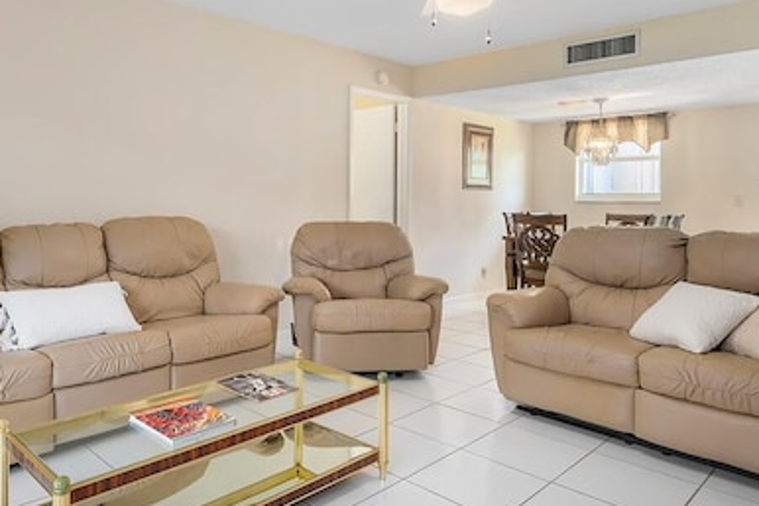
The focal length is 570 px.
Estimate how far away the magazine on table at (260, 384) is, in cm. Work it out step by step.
Edges: (221, 379), (289, 393)
Real size ~ 28.6 cm
Size in the image = sqrt((289 - 221)**2 + (393 - 379)**2) = 69 px
Distance = focal length * real size / size in the image = 570 * 28.6 / 69 = 236.3 cm
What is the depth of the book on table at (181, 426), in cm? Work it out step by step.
Edges: (128, 419), (234, 422)
Real size ~ 35.6 cm
Size in the image = sqrt((234 - 128)**2 + (422 - 419)**2) = 106 px
Distance = focal length * real size / size in the image = 570 * 35.6 / 106 = 191.4 cm
